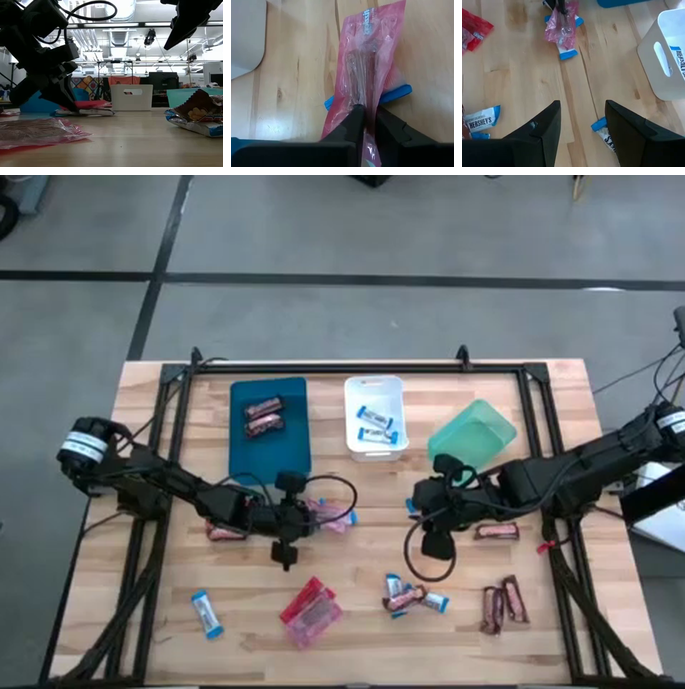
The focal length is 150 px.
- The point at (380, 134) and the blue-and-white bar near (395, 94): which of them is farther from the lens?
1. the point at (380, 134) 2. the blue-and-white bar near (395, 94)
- 2
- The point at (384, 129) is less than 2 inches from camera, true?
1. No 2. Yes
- 1
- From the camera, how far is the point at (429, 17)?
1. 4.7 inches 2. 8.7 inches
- 1
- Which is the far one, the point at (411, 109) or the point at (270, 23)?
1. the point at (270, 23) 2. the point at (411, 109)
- 1
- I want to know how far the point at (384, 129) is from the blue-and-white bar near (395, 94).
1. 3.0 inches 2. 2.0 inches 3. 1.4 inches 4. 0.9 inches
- 3
